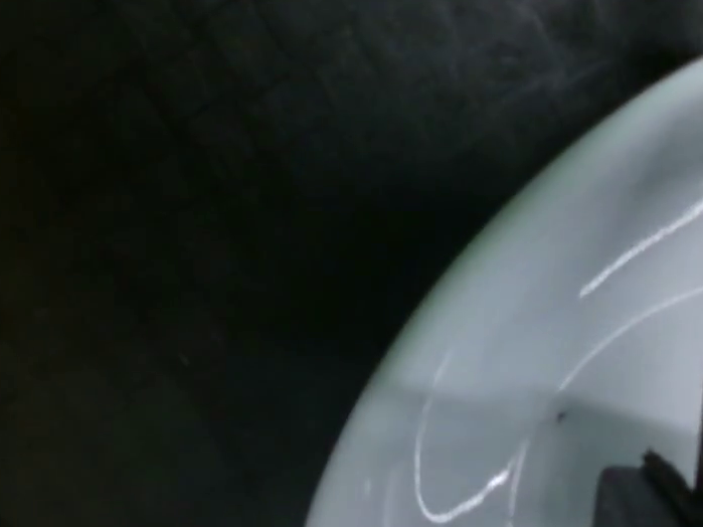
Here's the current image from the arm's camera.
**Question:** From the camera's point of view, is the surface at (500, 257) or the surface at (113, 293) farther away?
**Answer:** surface at (113, 293)

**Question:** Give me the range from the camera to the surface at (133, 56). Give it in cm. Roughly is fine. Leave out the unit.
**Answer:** 14

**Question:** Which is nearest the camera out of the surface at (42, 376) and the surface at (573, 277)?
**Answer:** surface at (573, 277)

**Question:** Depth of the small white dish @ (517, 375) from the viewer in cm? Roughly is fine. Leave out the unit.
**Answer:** 13

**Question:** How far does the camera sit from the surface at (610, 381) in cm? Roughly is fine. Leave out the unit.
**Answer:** 13

